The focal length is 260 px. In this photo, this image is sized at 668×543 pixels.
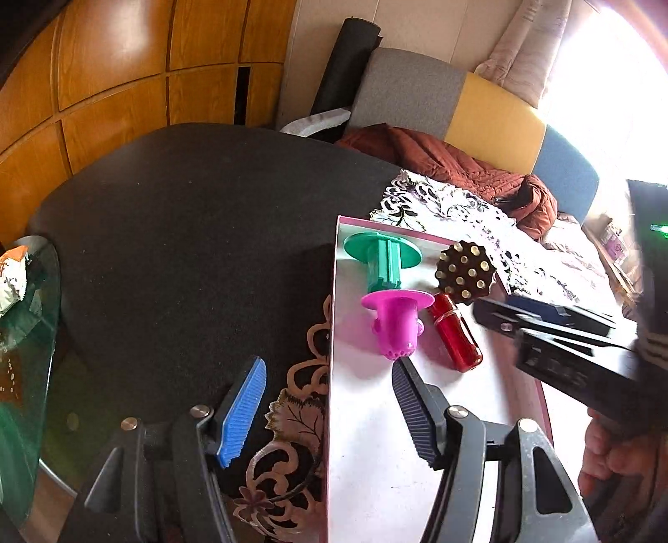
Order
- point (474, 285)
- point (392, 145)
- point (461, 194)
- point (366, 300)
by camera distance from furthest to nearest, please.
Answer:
point (392, 145) > point (461, 194) > point (474, 285) > point (366, 300)

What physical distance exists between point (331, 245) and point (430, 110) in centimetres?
86.4

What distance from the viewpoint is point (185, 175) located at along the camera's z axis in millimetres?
325

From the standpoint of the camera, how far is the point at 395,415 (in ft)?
0.525

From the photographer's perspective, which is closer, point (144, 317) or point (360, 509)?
point (360, 509)

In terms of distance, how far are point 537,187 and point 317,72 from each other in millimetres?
1152

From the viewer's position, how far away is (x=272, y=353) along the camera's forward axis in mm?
180

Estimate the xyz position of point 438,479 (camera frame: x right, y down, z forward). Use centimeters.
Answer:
(7.6, 13.0, 13.0)

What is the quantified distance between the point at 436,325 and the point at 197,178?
1.218 ft

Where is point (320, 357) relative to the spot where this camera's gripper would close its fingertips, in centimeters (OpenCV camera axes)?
(-0.5, 1.3, 5.2)

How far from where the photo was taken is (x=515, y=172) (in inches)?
27.99

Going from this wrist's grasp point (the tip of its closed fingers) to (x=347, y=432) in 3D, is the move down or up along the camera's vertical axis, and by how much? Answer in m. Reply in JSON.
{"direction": "down", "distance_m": 0.056}

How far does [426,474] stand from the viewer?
0.133 m

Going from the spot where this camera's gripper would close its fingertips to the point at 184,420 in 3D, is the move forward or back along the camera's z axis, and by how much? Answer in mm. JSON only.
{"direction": "back", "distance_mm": 65}

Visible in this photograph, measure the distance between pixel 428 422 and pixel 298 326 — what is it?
140 mm

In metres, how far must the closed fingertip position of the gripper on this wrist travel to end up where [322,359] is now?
0.053

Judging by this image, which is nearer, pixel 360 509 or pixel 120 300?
pixel 360 509

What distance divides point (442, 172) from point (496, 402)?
606mm

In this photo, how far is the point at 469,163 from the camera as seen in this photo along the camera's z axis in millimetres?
683

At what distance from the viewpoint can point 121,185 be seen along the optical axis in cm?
29.6

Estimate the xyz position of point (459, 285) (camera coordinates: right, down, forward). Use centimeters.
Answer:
(12.7, -0.6, 22.5)

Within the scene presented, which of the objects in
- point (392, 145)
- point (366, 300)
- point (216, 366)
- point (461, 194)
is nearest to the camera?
point (216, 366)

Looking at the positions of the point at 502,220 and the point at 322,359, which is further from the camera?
the point at 502,220

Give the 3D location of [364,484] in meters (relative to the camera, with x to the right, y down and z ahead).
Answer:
(0.023, 0.120, 0.126)

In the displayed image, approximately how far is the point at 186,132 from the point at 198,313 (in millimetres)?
541

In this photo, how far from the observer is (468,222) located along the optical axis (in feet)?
1.184

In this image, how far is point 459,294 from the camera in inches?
8.91
